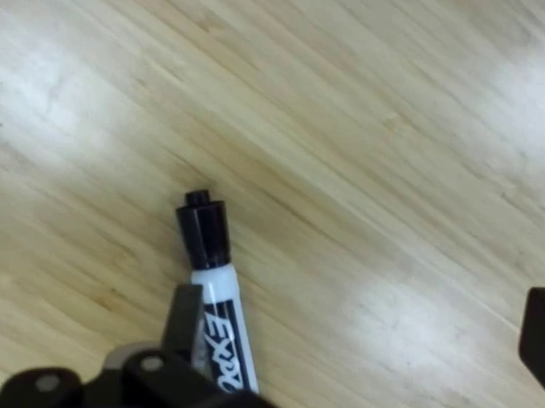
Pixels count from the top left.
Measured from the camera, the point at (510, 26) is 9 in away.
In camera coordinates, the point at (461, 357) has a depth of 10 in.
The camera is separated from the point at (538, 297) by 6 in.
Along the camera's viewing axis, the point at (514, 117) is 10 in out.
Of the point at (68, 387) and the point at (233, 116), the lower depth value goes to the point at (68, 387).
